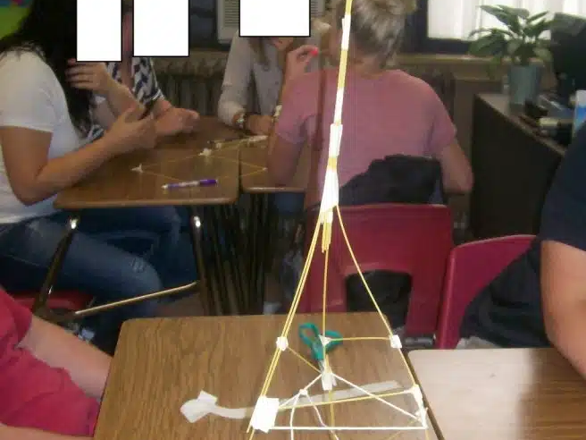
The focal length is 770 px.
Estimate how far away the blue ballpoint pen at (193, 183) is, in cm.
231.2
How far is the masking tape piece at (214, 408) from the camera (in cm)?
104.9
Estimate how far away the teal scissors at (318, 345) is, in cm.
118.8
